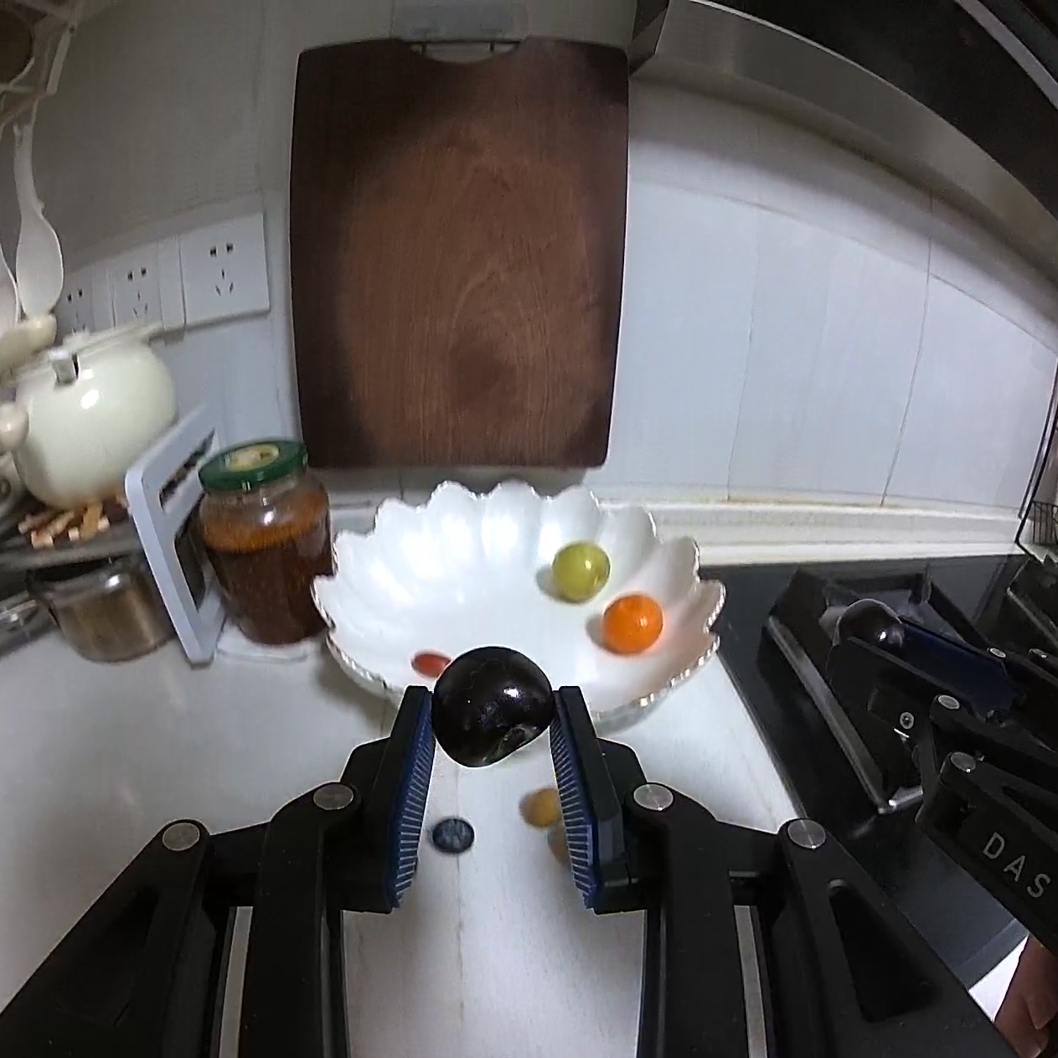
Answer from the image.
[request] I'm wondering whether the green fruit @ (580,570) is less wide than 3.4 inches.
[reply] yes
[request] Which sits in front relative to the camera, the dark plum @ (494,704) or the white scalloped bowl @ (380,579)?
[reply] the dark plum
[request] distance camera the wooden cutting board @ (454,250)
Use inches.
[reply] approx. 13.5 inches
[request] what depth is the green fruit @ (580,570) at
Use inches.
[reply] approx. 15.9 inches
